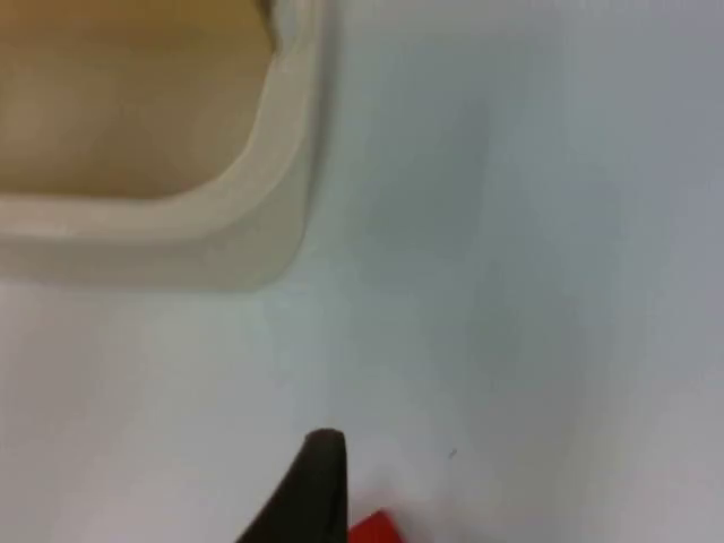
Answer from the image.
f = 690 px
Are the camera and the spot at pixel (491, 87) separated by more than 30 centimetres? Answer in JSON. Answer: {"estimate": true}
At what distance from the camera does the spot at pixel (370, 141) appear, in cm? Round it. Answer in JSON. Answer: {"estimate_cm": 49}
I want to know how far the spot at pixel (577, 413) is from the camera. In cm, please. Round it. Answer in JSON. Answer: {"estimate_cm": 41}
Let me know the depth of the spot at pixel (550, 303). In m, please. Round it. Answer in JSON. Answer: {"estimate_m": 0.44}
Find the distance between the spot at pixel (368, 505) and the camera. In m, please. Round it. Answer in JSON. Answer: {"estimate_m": 0.40}
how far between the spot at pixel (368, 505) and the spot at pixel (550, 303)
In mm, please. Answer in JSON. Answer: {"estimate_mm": 168}
